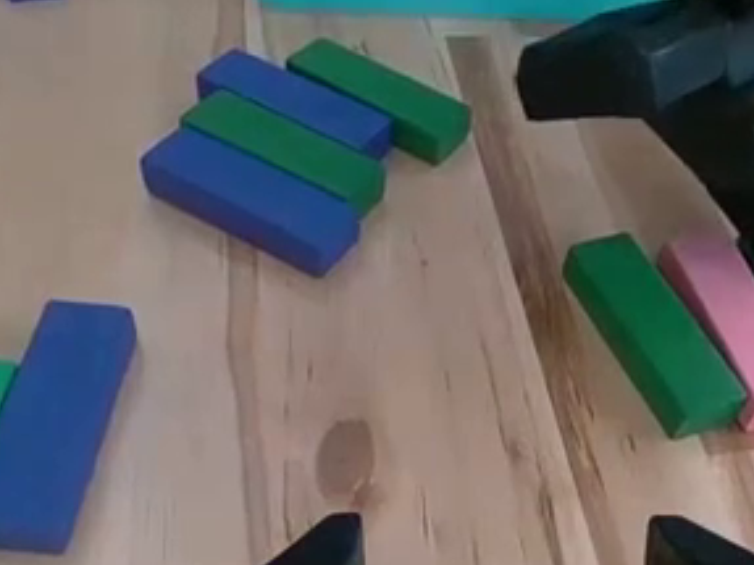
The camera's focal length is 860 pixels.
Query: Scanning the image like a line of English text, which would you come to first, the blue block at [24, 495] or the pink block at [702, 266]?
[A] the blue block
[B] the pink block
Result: A
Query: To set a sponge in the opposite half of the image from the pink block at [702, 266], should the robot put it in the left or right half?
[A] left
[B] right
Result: A
